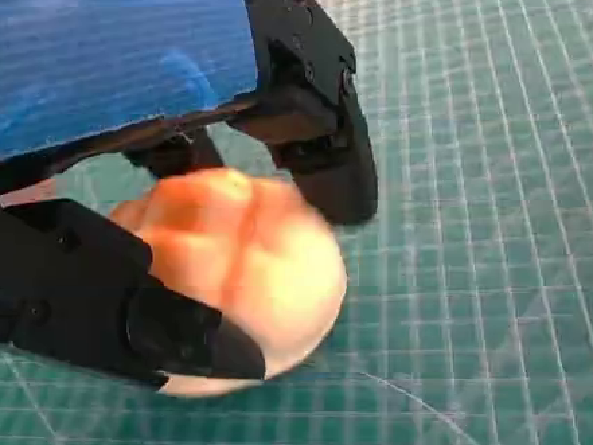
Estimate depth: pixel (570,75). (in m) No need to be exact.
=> 0.23 m.
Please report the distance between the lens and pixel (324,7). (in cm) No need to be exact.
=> I'd say 32 cm.
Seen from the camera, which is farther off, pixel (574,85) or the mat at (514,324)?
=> I think pixel (574,85).
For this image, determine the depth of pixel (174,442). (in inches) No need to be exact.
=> Somewhere near 6 in.
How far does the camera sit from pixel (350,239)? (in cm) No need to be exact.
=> 20 cm from the camera.
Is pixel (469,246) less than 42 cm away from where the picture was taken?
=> yes
